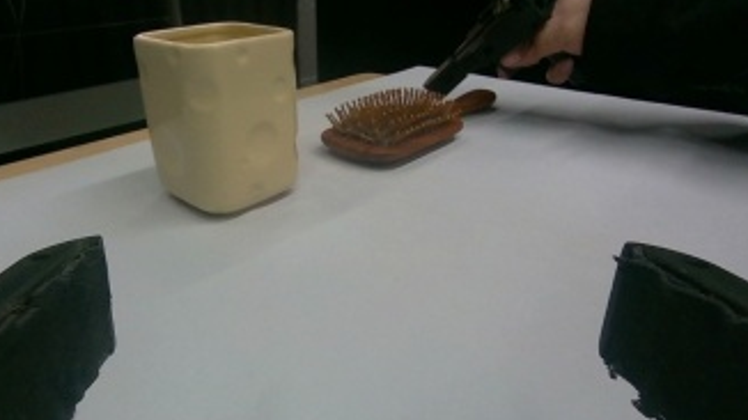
- Planning a pinch grasp: is the cup narrower than the 4 centimeters finger gap? Return a boolean.
- False
- Which one is deeper in the image, the cup or the brush?
- The brush.
